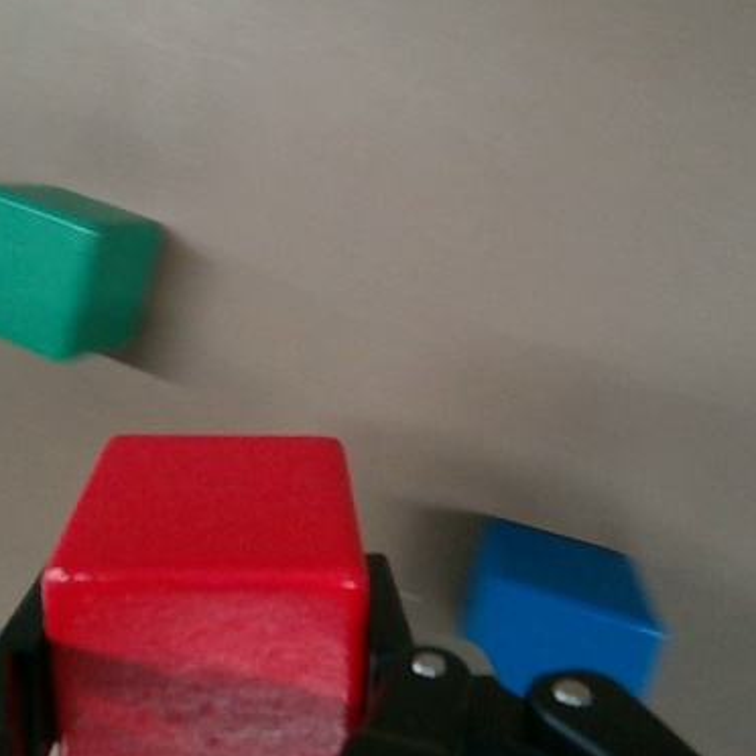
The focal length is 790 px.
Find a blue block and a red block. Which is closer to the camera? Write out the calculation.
Blue block: at (553, 602), depth ≈ 22.5 cm
Red block: at (206, 576), depth ≈ 12.2 cm
Comparison: 12.2 < 22.5
Answer: red block
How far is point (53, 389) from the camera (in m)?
0.317
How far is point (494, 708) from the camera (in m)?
0.112
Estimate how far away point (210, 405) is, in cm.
29.9
